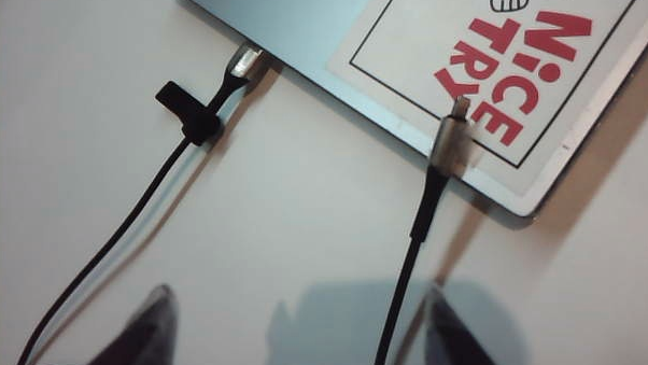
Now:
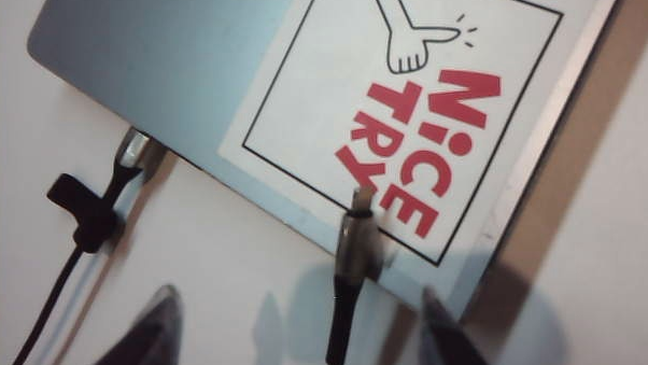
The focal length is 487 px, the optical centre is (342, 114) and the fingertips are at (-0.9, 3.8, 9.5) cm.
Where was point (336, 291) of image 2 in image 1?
[427, 179]
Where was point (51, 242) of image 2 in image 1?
[153, 140]
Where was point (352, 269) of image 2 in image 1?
[445, 162]
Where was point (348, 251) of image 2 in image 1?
[445, 145]
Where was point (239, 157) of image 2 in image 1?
[346, 72]
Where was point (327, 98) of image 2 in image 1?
[432, 28]
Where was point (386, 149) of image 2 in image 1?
[482, 73]
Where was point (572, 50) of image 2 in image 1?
out of view
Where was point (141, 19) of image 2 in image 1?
out of view
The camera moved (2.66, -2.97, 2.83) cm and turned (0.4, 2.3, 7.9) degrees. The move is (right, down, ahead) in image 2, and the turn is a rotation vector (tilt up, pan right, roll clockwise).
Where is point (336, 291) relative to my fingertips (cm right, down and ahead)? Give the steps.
Same point in image 1: (427, 179)
Lens distortion: small
Without the rotation = (427, 179) rotated by (-0.4, -2.3, -7.9) degrees = (415, 171)
Shift in y = 171 - 291 = -120 px
Pixels from centre = 171 - 114 = 57 px
Depth = (focal length * move down - pixels from centre * move ahead) / shift = (487 * (-2.97) - 57 * 2.83) / (-120) = (-1446.39 - 161.31) / (-120) = -1607.7 / (-120) = 13.4 cm
Right of the camera = (x - centre x) * depth / focal length = (336 - 342) * 13.4 / 487 = -0.2 cm
Down from the camera = (y - centre y) * depth / focal length = (291 - 114) * 13.4 / 487 = 4.9 cm
From the fingertips = (right, down, depth) - fingertips = (-0.2, 4.9, 13.4) - (-0.9, 3.8, 9.5) = (0.7, 1.1, 3.9) cm
Between the fingers? no
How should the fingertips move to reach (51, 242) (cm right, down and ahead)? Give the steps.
Same point in image 1: (153, 140)
Lens distortion: small
Without the rotation = (153, 140) rotated by (-0.4, -2.3, -7.9) degrees = (136, 171)
Shift in x = 136 - 51 = 85 px
Pixels from centre = 136 - 342 = -206 px
Depth = (focal length * move right - pixels from centre * move ahead) / shift = (487 * 2.66 - (-206) * 2.83) / 85 = (1295.42 - (-582.98)) / 85 = 1878.4 / 85 = 22.1 cm
Right of the camera = (x - centre x) * depth / focal length = (51 - 342) * 22.1 / 487 = -13.2 cm
Down from the camera = (y - centre y) * depth / focal length = (242 - 114) * 22.1 / 487 = 5.8 cm
From the fingertips = (right, down, depth) - fingertips = (-13.2, 5.8, 22.1) - (-0.9, 3.8, 9.5) = (-12.3, 2.0, 12.6) cm
Between the fingers? no
